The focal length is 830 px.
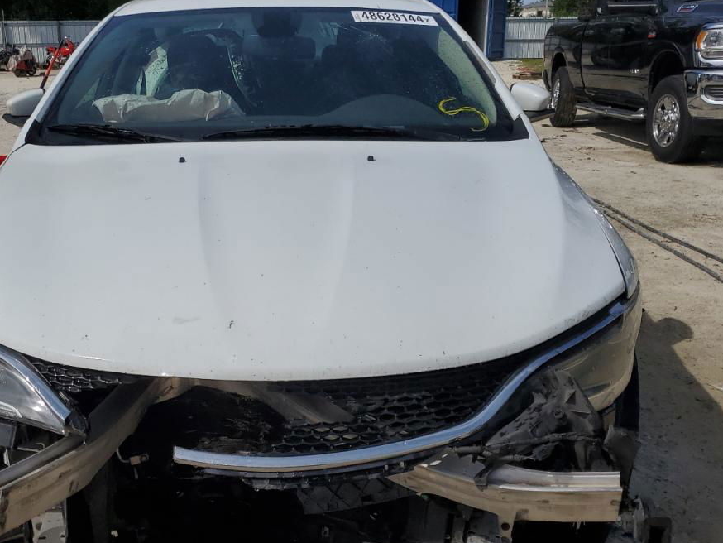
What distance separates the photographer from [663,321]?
4519mm

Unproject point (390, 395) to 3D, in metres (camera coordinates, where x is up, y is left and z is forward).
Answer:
(-0.27, -0.06, 1.80)

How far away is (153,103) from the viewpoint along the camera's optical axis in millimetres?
3045

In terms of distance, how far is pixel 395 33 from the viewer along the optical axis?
3.41 meters

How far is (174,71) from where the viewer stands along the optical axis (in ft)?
10.5

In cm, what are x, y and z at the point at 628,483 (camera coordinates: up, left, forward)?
(-47, -58, 184)

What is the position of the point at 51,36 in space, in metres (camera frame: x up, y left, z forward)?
(10.03, 13.21, 34.89)

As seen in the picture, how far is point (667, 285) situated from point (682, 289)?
0.09m

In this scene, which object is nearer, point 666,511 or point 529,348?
point 529,348

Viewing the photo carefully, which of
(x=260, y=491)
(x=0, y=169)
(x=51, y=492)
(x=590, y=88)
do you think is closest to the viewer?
(x=51, y=492)

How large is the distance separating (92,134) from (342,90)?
918mm

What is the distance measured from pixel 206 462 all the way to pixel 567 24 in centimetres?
1046

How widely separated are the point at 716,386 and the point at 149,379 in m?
2.86

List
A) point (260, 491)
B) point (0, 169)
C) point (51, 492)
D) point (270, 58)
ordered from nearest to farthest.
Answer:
point (51, 492) < point (260, 491) < point (0, 169) < point (270, 58)

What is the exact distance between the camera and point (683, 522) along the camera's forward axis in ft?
8.99

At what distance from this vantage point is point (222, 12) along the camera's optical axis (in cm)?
340

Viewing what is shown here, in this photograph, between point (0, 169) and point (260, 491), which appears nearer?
point (260, 491)

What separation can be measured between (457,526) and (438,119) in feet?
5.17

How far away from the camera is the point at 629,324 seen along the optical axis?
215cm

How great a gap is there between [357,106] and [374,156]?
46 centimetres

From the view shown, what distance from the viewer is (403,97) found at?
3.12 meters

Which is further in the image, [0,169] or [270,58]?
[270,58]

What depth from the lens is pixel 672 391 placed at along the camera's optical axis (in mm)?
3688
